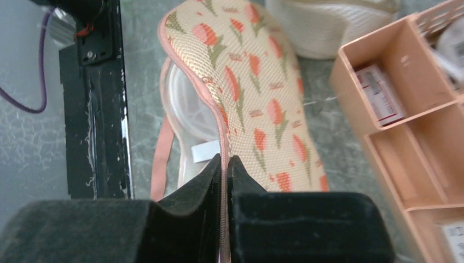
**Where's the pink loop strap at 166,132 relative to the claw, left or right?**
Pretty sure it's left.

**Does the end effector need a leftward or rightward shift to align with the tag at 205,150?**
Left, as far as I can tell.

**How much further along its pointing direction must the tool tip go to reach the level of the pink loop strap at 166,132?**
Roughly 5.4 inches ahead of the tips.

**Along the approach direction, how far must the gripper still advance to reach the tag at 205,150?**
That'd be 3.9 inches.

